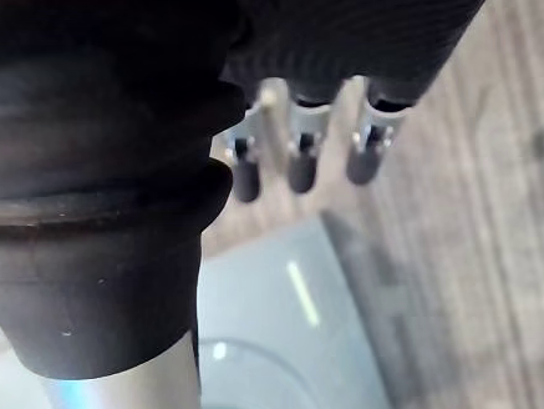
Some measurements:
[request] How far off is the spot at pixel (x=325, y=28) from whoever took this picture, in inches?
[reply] 2.6 in
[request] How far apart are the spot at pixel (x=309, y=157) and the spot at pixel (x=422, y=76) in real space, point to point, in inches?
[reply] 2.8 in
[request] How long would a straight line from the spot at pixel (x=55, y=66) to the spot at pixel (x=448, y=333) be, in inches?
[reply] 26.5 in
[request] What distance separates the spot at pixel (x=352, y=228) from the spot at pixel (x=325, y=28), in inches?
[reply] 23.6 in
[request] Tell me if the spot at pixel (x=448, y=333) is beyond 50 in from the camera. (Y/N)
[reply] N
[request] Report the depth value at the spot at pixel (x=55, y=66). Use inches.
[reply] 1.6 in
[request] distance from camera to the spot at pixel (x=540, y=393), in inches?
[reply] 20.7 in
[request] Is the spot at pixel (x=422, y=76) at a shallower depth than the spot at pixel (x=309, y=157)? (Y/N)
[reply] Y
